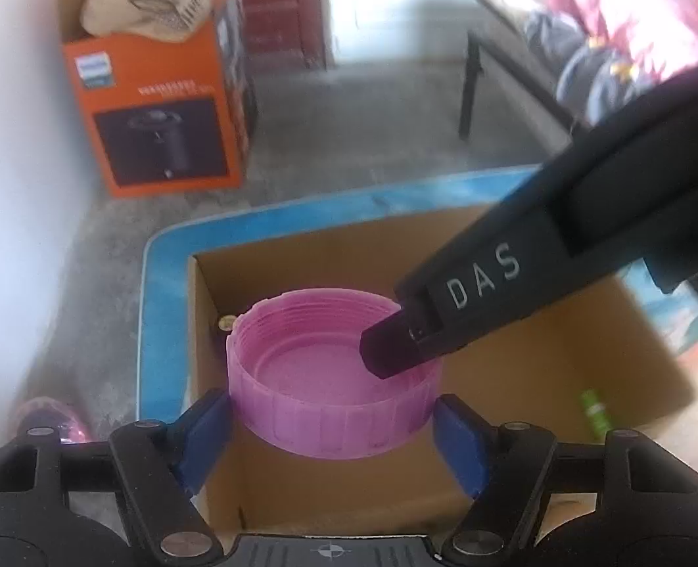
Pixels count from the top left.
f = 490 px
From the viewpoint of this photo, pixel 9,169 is 86 cm away.
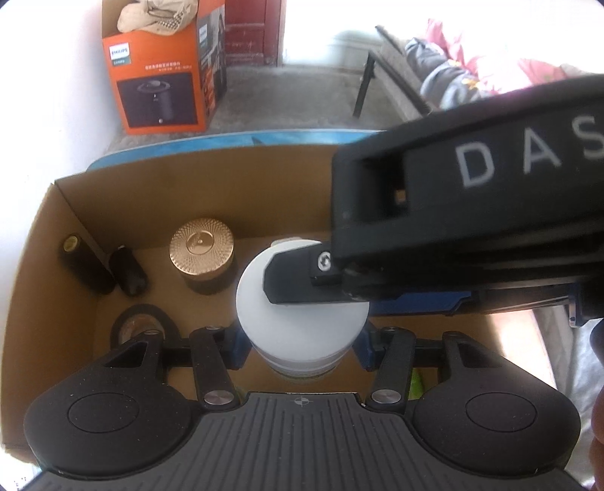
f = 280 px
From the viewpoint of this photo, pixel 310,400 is 6 cm away.
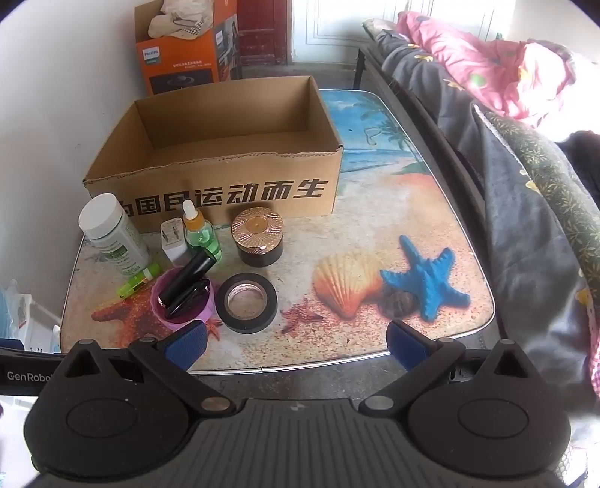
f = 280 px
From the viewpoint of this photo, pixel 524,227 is 30 cm away.
